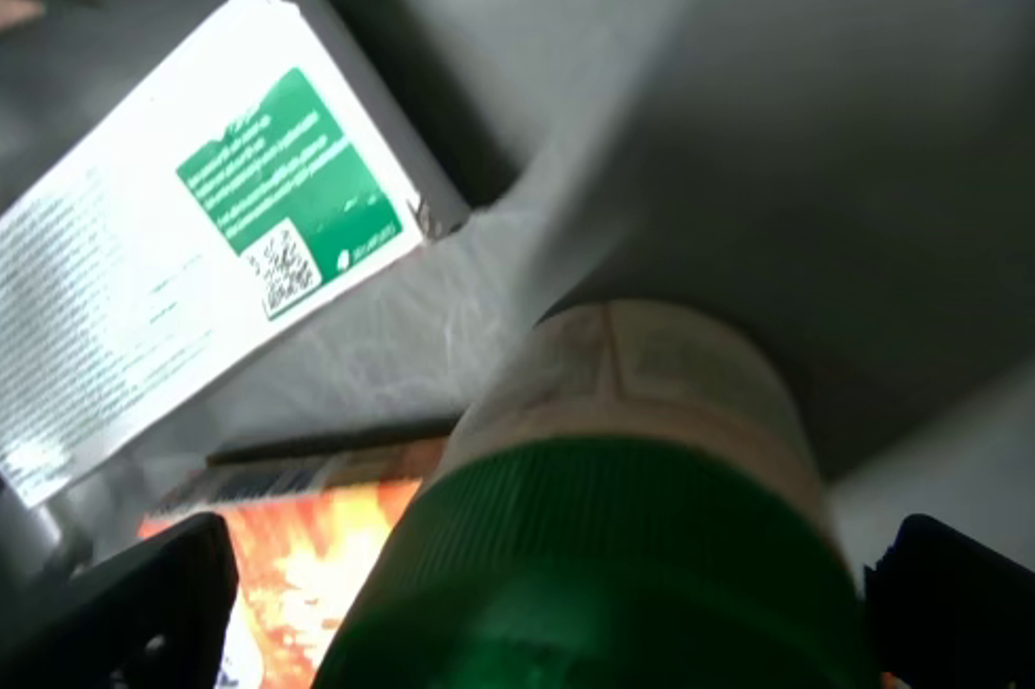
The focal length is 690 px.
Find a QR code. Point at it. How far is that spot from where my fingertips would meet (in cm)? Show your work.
Where the fingertips would meet: pixel (547, 551), depth ≈ 9.5 cm
QR code: pixel (279, 258), depth ≈ 12.5 cm
Ahead = object depth - fingertip depth = 12.5 - 9.5 = 3.0 cm
Right of the fingertips ≈ -4.9 cm
Down from the fingertips ≈ -4.3 cm
Total distance = sqrt(ahead^2 + right^2 + down^2) = sqrt(3.0^2 + (-4.9)^2 + (-4.3)^2) = 7.2 cm
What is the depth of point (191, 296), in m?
0.131
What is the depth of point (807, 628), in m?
0.067
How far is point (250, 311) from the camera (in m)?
0.129
